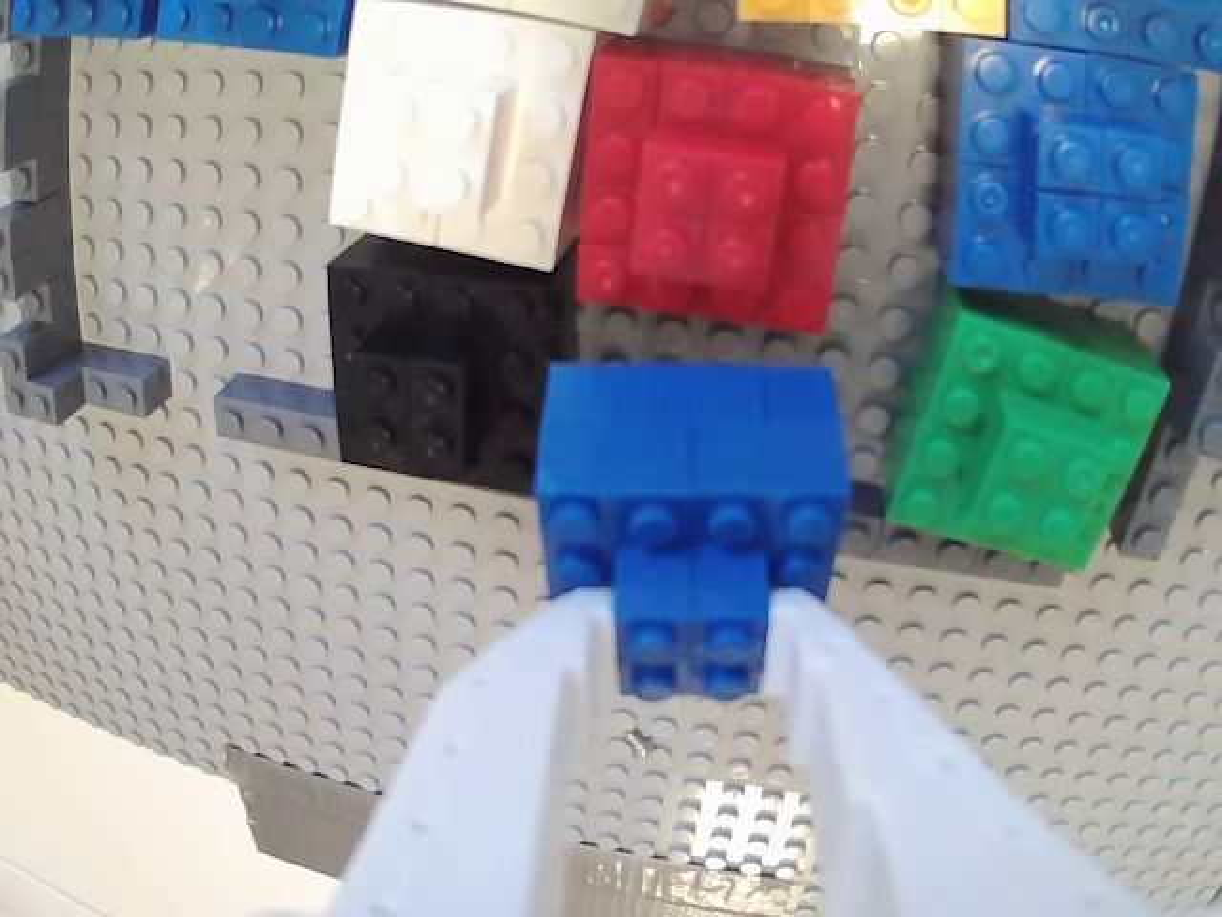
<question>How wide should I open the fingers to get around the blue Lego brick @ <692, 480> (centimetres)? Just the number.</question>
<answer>3.3</answer>
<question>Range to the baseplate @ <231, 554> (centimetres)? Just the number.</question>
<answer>19.7</answer>
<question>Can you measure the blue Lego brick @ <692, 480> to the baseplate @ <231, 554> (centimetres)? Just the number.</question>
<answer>12.6</answer>
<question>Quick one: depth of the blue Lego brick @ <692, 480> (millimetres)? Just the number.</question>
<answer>114</answer>
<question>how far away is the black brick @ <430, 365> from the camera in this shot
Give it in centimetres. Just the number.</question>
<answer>13.3</answer>
